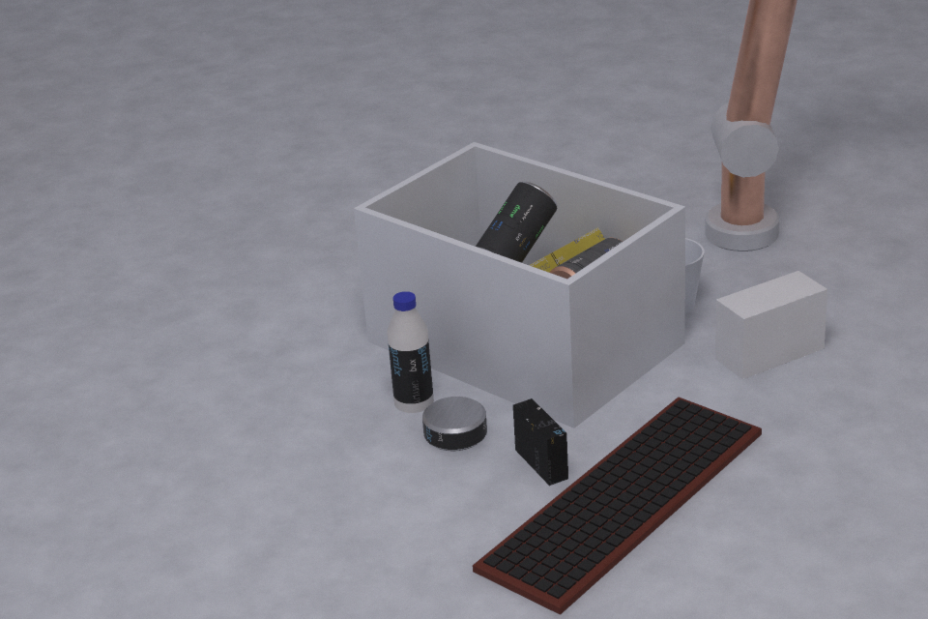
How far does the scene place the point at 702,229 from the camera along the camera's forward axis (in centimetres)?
266.6

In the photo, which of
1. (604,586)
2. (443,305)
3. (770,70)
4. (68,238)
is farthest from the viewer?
(68,238)

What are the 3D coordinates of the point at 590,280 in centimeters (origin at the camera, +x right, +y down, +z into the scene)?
(16.2, -3.7, 213.5)

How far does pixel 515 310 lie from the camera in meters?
2.188

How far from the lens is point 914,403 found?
87.03 inches

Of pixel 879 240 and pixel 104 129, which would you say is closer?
pixel 879 240

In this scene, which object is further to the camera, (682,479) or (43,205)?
(43,205)

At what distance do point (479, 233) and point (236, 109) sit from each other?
0.847 metres

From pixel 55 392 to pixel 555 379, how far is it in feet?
2.383

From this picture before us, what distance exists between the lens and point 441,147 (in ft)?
9.829

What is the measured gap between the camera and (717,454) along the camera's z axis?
6.932ft

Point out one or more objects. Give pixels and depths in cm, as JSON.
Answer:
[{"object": "can", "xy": [454, 424], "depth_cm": 217.6}, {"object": "bottle", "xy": [409, 356], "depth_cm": 222.1}]

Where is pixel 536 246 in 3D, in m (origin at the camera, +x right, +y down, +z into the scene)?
(0.107, -0.094, 2.477)

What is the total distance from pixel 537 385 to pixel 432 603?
1.325 ft

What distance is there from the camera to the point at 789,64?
322.2 cm

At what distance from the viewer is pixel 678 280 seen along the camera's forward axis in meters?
2.308

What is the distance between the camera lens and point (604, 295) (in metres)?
2.172

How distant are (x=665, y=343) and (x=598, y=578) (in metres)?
0.492
